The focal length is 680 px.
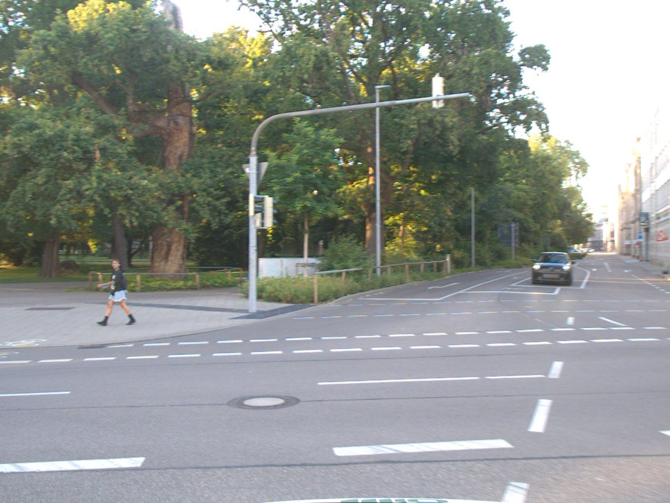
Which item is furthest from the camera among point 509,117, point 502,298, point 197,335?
point 509,117

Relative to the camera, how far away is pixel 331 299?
2214 cm

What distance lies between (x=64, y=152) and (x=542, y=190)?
48848mm

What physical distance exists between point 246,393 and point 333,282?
14932 millimetres

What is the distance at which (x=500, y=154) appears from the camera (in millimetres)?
38356

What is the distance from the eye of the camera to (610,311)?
17970 mm

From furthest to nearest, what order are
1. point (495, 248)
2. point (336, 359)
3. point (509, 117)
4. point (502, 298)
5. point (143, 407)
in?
point (495, 248) > point (509, 117) > point (502, 298) > point (336, 359) > point (143, 407)

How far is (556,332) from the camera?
1360cm

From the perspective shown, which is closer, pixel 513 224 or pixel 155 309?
pixel 155 309

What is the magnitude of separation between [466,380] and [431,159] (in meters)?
29.1

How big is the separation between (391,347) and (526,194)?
54.2 metres

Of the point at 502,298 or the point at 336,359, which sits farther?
the point at 502,298

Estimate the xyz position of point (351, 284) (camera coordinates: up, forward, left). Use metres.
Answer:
(-1.12, 23.99, -0.57)

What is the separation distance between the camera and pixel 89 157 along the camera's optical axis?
1049 inches

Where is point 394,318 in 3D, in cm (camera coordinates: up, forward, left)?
(-162, 1713, -151)

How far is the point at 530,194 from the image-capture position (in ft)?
207

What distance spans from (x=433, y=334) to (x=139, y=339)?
6.21 metres

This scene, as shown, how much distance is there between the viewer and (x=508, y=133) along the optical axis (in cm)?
4021

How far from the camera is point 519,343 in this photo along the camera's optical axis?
12.3 metres

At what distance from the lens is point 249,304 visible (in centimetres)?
2225

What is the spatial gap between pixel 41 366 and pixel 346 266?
15.5m

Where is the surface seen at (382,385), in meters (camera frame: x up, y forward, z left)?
(-1.60, 8.49, -0.60)

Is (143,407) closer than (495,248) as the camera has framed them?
Yes
